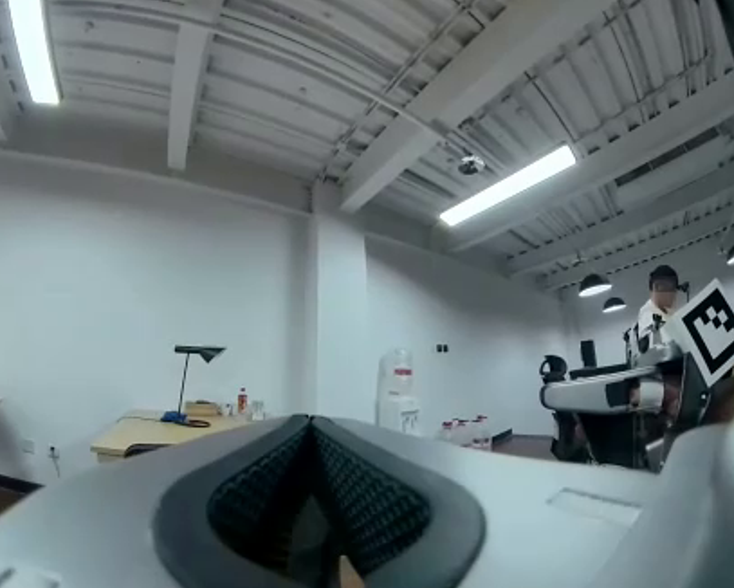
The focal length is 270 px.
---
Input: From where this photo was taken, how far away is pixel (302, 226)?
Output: 2.61 metres
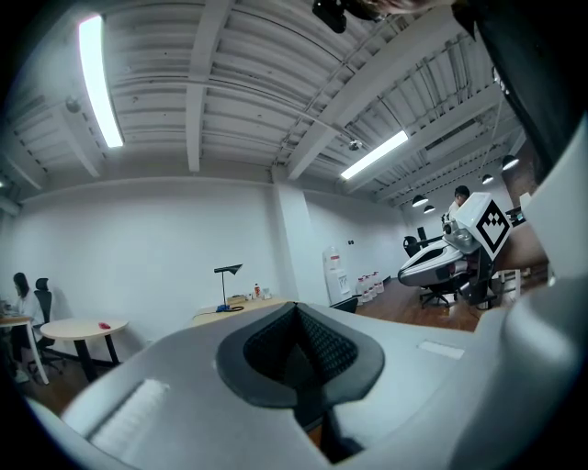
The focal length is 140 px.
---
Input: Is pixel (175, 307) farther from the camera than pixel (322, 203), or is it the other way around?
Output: Pixel (322, 203)
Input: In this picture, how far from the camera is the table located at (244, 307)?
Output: 1.38 metres
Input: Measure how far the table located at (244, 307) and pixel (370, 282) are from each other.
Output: 2.81 metres
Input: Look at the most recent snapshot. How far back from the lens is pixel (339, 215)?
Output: 3.31 metres
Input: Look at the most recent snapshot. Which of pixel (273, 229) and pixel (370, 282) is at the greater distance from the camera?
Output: Pixel (370, 282)
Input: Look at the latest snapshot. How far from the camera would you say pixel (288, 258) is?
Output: 2.15 metres
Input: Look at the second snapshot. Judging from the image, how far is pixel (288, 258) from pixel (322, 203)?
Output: 1.64 metres
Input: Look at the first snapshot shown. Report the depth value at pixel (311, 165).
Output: 2.46 metres
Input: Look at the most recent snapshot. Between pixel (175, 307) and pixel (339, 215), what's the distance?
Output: 3.61 metres
